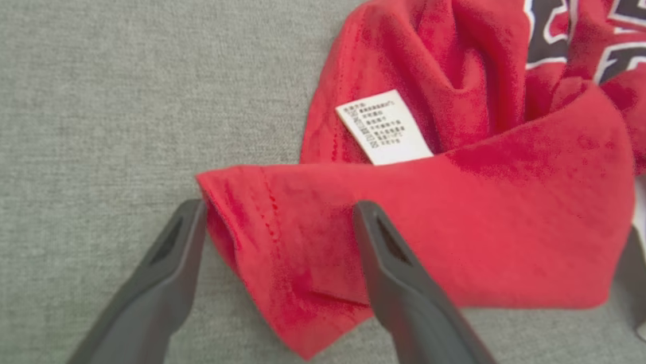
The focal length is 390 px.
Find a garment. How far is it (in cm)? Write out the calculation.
Pixel: (571, 93)
Opposite edges: (364, 4), (605, 298)
Size in the image = √((605 − 364)² + (298 − 4)²) = 380 px
Physical size ≈ 13.7 cm
Depth = focal length × physical size ÷ size in the image = 390 × 13.7 ÷ 380 = 14.1 cm
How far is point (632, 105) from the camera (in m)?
0.12
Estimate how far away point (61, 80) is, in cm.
13.4
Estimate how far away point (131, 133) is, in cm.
13.1
